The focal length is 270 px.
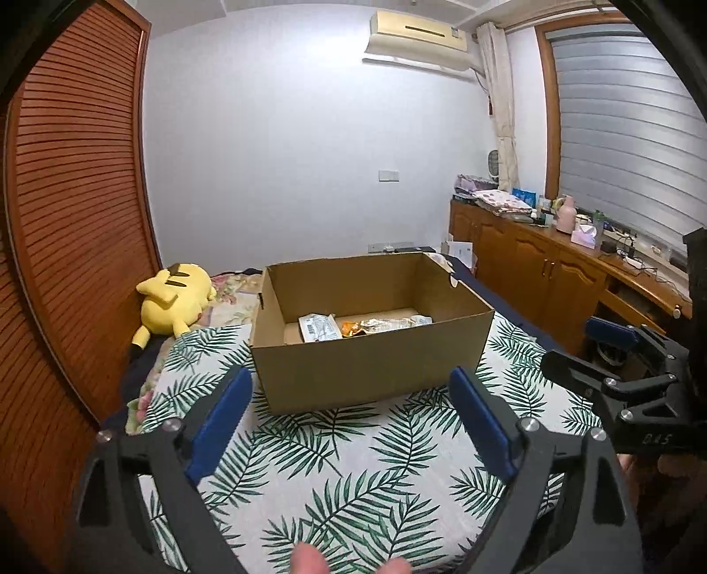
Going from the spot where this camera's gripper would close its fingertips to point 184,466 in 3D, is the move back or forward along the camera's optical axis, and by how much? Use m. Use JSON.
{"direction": "back", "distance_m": 0.076}

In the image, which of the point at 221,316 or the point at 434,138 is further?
the point at 434,138

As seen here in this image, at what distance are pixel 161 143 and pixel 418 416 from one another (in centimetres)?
227.4

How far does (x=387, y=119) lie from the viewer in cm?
177.7

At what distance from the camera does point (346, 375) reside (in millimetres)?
307

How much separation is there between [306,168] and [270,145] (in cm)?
32.8

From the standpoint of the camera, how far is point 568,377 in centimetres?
10.3

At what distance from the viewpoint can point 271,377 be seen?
0.29 metres

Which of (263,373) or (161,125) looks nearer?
(263,373)

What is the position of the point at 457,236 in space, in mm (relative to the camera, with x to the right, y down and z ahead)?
(924, -491, 2204)

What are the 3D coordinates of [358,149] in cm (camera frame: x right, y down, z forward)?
(5.8, -108.1, 185.2)

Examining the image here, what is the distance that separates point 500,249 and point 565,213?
1.819 feet

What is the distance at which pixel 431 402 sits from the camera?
340mm

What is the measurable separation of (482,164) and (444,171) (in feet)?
1.41

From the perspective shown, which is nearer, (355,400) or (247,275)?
(355,400)

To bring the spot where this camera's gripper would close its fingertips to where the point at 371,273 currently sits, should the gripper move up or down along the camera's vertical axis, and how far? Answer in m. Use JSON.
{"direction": "up", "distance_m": 0.072}

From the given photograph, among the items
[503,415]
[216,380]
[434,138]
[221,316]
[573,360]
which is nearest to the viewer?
[503,415]

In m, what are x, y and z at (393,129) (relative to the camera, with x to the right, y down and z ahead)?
(0.336, -1.274, 1.825)

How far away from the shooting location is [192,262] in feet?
6.37

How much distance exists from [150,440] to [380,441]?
286 mm

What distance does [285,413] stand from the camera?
323 mm

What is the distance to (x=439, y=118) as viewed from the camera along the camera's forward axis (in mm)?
1831

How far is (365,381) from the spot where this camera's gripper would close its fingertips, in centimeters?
20.4

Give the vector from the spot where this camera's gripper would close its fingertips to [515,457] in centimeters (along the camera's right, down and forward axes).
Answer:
(4.9, 1.4, -7.3)

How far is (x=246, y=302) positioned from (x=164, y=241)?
1323 mm

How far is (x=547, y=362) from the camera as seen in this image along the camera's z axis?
12.0 centimetres

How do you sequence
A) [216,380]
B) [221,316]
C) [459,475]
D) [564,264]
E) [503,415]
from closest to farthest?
[503,415] → [459,475] → [216,380] → [221,316] → [564,264]
